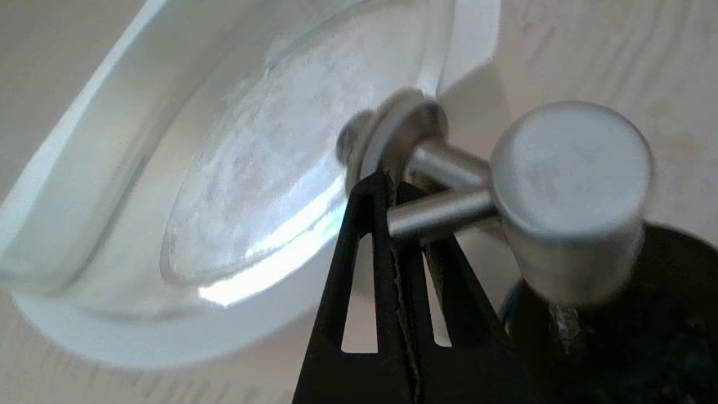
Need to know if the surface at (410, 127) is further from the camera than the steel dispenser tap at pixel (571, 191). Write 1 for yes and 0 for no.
1
